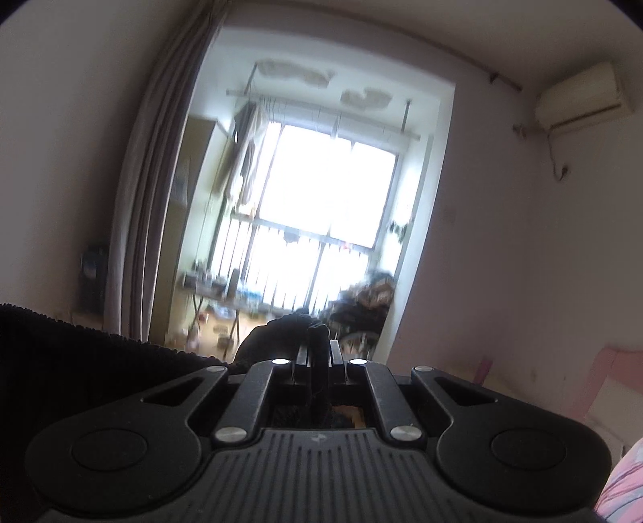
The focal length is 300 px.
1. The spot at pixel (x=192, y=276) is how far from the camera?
Approx. 207.3 cm.
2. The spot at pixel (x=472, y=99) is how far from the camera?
Approx. 143.6 cm.
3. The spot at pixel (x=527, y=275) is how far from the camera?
Approx. 149.5 cm.
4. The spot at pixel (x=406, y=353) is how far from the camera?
Approx. 166.5 cm.
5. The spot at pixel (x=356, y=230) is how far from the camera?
Approx. 320.7 cm.
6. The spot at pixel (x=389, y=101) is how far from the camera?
Approx. 250.2 cm.
